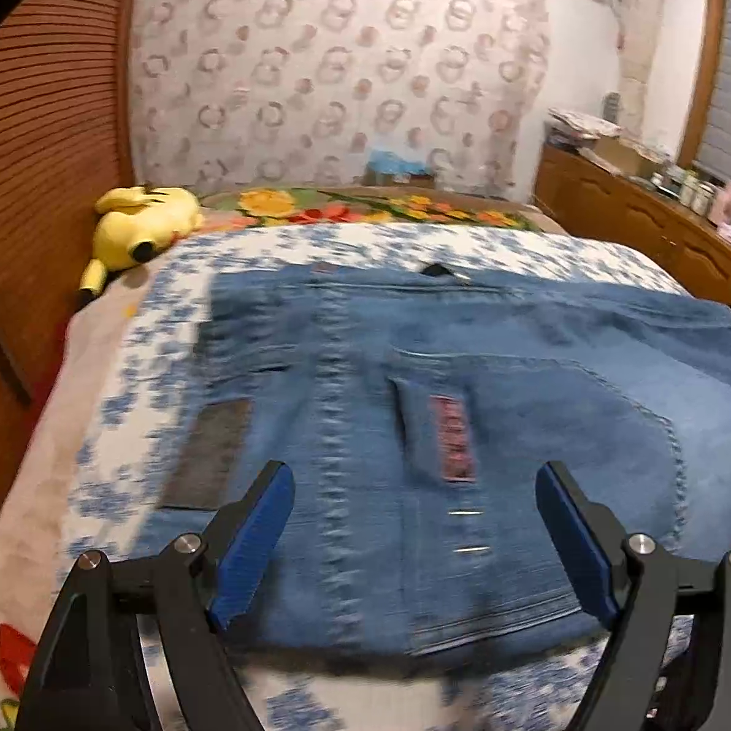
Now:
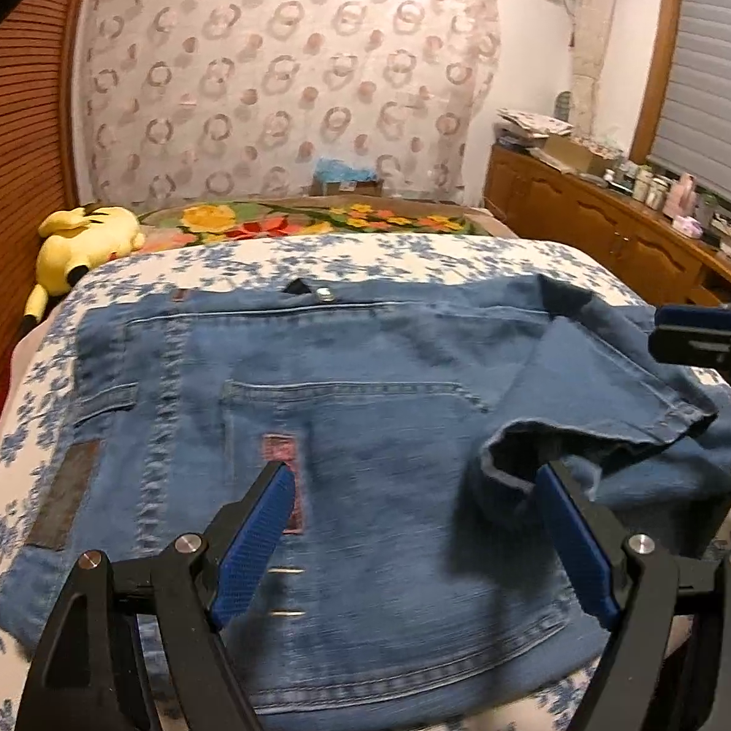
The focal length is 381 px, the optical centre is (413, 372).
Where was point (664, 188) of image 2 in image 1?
[710, 195]
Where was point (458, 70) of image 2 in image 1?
[510, 68]
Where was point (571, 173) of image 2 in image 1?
[621, 175]
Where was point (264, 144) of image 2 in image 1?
[317, 133]
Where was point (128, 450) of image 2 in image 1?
[291, 408]
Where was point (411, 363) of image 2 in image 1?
[538, 341]
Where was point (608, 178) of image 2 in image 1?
[656, 182]
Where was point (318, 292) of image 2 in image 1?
[456, 275]
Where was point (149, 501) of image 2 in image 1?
[329, 455]
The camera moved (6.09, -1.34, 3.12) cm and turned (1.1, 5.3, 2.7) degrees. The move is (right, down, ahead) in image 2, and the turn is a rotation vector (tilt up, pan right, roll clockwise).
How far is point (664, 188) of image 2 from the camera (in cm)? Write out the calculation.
Same point in image 1: (710, 195)
Lens distortion: too large to triangulate
Estimated depth ≈ 132.0 cm
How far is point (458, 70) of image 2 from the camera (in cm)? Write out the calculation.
Same point in image 1: (510, 68)
Lens distortion: too large to triangulate
Estimated depth ≈ 158.3 cm
